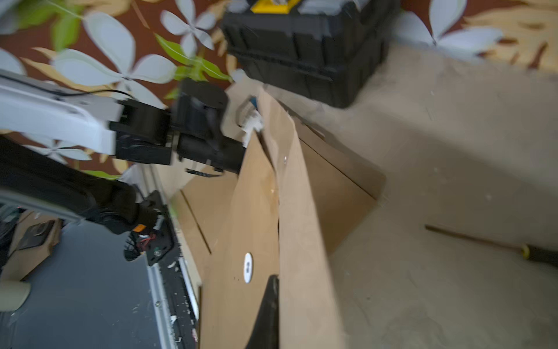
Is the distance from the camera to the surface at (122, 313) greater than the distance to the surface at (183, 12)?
no

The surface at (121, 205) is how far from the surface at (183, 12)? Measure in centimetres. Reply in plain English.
In the real scene, the surface at (183, 12) and the surface at (121, 205) are separated by 50.9 cm, point to point.

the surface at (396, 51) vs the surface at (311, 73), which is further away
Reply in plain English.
Measured from the camera, the farther of the surface at (396, 51) and the surface at (311, 73) is the surface at (396, 51).

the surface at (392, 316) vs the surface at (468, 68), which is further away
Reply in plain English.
Between the surface at (392, 316) and the surface at (468, 68), the object deeper in the scene is the surface at (468, 68).

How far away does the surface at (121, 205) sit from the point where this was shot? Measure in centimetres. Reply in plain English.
The distance between the lens and the surface at (121, 205) is 41.0 cm.

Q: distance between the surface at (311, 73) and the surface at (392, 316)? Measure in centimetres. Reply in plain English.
Going straight from the surface at (311, 73) to the surface at (392, 316) covers 41.1 cm.

